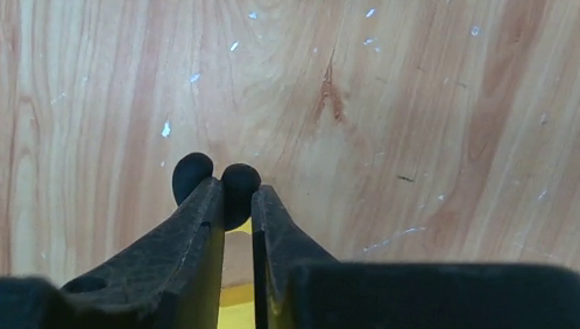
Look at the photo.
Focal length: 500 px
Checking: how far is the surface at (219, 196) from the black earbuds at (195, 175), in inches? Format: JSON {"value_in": 0.7}
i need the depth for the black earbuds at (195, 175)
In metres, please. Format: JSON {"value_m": 0.155}
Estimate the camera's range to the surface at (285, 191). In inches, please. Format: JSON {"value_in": 8.6}
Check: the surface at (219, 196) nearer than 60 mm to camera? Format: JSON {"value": false}
